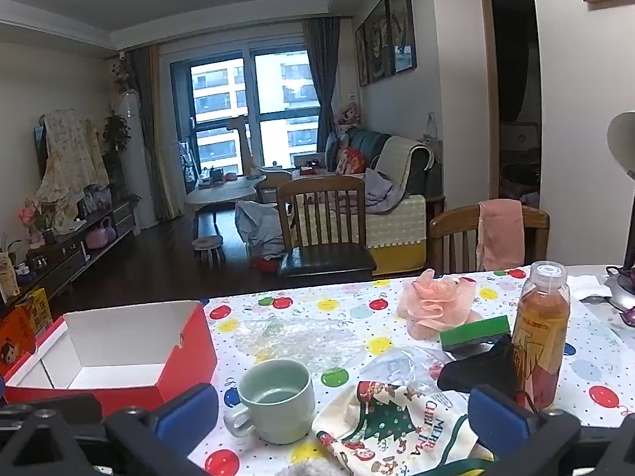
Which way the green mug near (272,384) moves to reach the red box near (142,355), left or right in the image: left.
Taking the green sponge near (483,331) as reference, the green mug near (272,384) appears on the left side in the photo.
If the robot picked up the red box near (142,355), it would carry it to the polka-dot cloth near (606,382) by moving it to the right in the frame.
